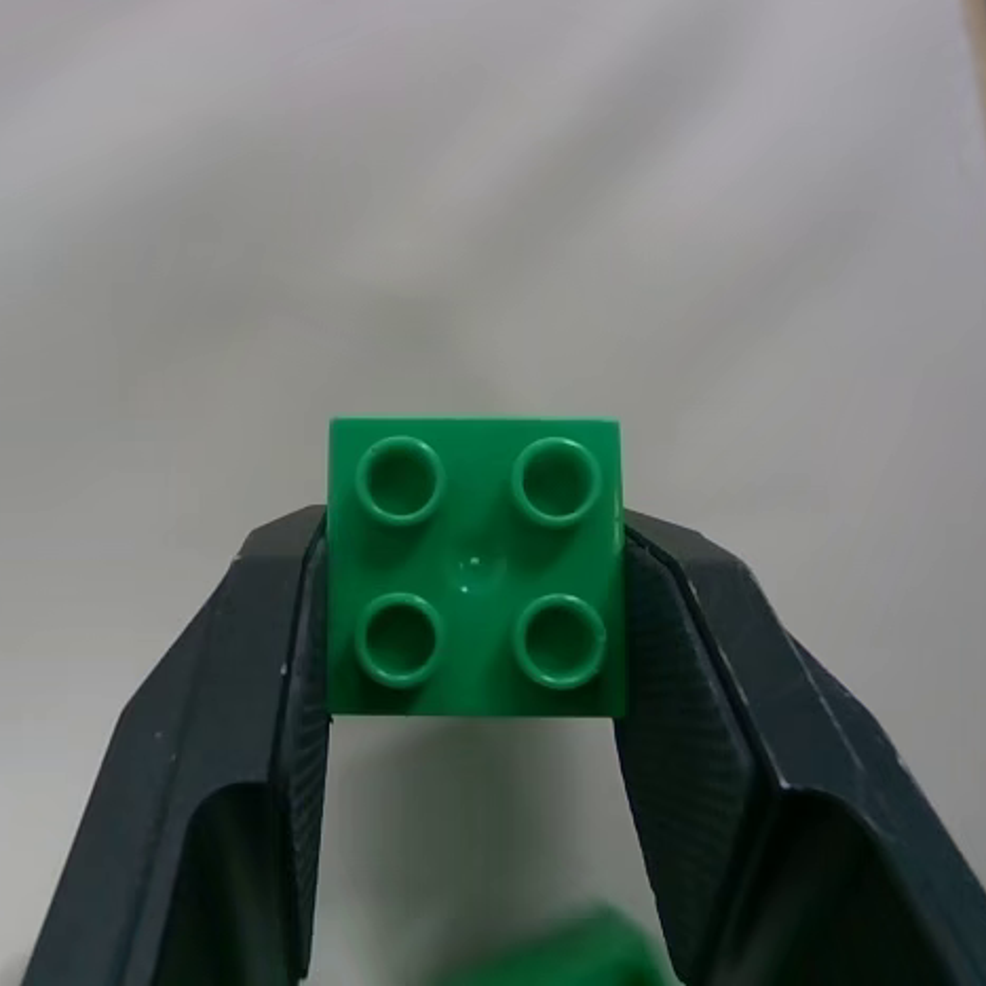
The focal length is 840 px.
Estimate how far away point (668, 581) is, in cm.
7.8
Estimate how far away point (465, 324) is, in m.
0.13
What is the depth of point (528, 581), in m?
0.09
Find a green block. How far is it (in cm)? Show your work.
Pixel: (473, 564)
Endpoints: (476, 416), (476, 716)
Span in the image = 716 - 416 = 300 px
Real span ≈ 3.1 cm
Depth = focal length * real span / span in the image = 840 * 3.1 / 300 = 8.7 cm
